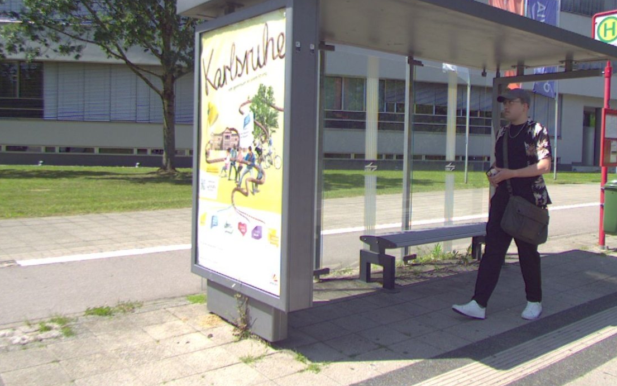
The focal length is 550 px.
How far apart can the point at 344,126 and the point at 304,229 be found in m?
20.9

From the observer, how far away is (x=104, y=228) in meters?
7.71

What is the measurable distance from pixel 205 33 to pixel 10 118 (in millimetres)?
25960

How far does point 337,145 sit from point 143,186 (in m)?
16.8

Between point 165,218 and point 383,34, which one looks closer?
point 383,34

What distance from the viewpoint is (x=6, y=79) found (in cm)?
2629

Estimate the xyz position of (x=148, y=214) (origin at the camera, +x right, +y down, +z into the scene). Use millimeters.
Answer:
(-2532, 319, 8985)

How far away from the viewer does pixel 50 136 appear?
26.5 meters

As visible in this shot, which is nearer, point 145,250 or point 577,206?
point 145,250

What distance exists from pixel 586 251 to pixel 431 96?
23.9 metres

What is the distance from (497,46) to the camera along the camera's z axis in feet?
17.5

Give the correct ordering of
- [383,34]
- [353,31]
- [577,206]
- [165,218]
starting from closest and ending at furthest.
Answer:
1. [353,31]
2. [383,34]
3. [165,218]
4. [577,206]

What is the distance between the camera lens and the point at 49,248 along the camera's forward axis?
6.34 meters

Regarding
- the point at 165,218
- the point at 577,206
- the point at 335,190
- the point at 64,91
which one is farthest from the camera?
the point at 64,91

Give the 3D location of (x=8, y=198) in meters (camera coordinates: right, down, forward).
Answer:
(-5.32, 0.09, 10.16)

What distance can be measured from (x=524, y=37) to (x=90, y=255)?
4863 millimetres

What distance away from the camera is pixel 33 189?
11.5 meters

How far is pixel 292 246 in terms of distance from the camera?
695 centimetres

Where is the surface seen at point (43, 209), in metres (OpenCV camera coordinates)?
(-4.26, 0.25, 9.18)

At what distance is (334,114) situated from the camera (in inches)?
1124

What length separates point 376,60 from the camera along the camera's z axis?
556 cm

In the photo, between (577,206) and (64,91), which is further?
(64,91)

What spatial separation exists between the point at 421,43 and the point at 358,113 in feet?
77.1
